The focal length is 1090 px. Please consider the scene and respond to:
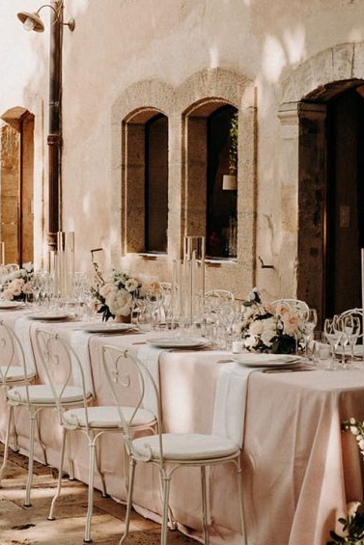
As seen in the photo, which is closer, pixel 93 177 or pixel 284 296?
pixel 284 296

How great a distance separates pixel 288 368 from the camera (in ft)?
14.5

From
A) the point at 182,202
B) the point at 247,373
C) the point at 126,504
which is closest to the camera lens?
the point at 247,373

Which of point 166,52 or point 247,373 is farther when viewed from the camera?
point 166,52

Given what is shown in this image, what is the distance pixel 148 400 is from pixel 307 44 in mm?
3272

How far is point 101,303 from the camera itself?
599cm

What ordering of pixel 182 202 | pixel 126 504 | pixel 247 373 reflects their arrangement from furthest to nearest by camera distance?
pixel 182 202 > pixel 126 504 > pixel 247 373

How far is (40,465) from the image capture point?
20.0ft

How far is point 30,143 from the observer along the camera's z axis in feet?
39.6

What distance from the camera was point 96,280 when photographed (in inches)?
254

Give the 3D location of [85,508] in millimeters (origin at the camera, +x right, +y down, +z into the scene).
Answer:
(-456, 1106, 5201)

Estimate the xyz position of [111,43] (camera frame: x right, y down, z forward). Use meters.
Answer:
(-0.64, -2.08, 9.74)

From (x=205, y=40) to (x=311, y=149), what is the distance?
1.51m

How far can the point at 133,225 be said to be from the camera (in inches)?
378

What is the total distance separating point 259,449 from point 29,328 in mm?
2066

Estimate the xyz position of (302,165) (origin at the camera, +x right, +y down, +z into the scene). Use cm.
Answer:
(82, -73, 740)

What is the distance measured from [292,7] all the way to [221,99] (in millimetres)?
1050

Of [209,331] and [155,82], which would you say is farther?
[155,82]

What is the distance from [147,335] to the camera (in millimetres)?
5476

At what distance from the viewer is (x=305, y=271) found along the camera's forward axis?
295 inches

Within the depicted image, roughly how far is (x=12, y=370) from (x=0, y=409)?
2.21 feet

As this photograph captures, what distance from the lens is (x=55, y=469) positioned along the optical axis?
5.96 meters

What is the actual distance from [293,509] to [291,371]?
535 millimetres
